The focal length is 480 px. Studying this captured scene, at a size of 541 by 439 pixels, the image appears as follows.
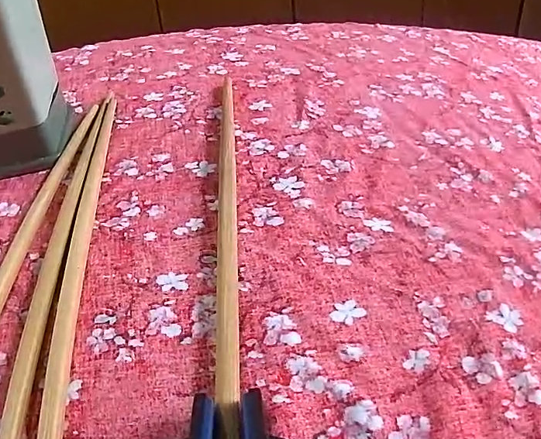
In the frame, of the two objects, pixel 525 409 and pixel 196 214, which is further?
pixel 196 214

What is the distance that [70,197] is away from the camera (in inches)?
7.21

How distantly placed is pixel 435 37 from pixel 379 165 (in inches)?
7.14

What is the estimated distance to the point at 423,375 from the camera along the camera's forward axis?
0.432 feet

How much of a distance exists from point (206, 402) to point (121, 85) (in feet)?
0.691

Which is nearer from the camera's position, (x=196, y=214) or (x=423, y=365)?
(x=423, y=365)

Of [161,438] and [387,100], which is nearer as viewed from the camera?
[161,438]

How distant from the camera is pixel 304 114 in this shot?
23.4 centimetres

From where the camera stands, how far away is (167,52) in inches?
11.57

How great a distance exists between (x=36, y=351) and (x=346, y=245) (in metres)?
0.112

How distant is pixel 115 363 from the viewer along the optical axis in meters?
0.135

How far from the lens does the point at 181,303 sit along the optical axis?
0.151 metres

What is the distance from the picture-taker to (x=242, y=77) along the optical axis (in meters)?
0.265

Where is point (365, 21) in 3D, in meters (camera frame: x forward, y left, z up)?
(1.354, -0.294, 0.608)

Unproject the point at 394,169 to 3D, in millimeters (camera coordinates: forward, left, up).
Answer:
(204, -54, 23)

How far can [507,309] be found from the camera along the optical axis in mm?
148

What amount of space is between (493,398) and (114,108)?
0.215 meters

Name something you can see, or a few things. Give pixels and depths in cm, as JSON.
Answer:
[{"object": "lone bamboo chopstick", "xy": [226, 265], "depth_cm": 15.9}]
